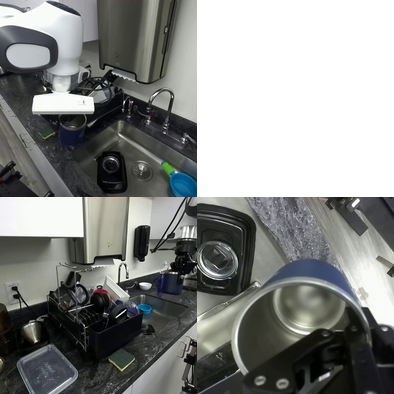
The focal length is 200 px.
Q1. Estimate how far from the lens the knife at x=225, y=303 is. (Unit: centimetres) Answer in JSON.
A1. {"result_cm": 60.4}

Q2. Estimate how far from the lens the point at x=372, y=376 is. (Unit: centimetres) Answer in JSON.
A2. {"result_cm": 7.4}

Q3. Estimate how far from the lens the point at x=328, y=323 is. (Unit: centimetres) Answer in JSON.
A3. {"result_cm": 22.2}

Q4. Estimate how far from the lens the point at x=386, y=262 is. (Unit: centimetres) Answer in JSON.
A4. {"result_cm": 62.4}

